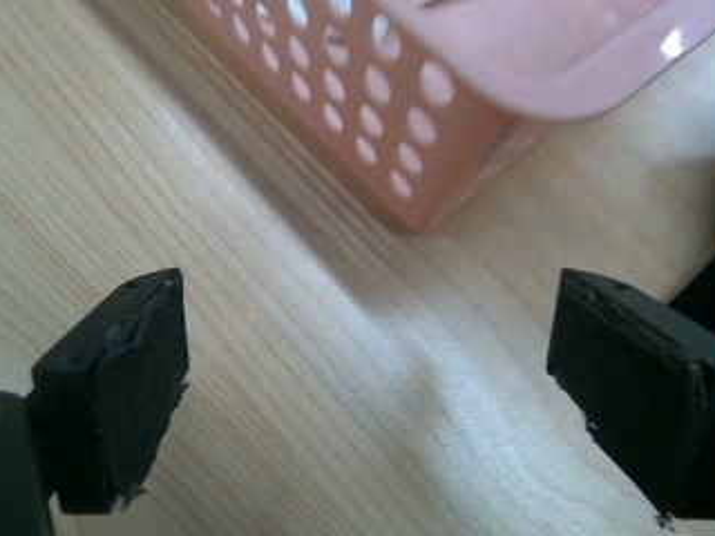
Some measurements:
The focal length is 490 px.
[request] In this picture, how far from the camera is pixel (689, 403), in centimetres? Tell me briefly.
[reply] Close to 6.7cm.
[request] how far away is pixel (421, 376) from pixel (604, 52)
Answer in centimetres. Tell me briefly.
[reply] 9.8cm
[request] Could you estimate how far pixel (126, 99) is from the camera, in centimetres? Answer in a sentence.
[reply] It's about 17.0cm away.
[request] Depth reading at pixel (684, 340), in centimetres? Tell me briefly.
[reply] Roughly 7.2cm.
